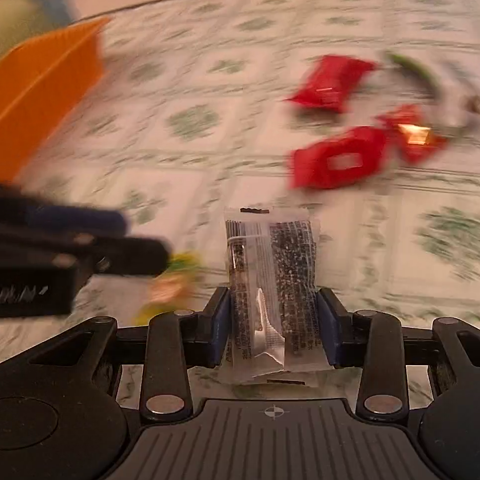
**Question:** A lid slides in horizontally and hides the red candy seen at [414, 136] only after hiding the red bow-shaped packet seen at [339, 161]. From which side of the image does it enter: right or left?
**Answer:** left

**Question:** Is it true or false that the red bow-shaped packet seen at [339, 161] lies on the side of the red candy seen at [414, 136] opposite the right?
**Answer:** true

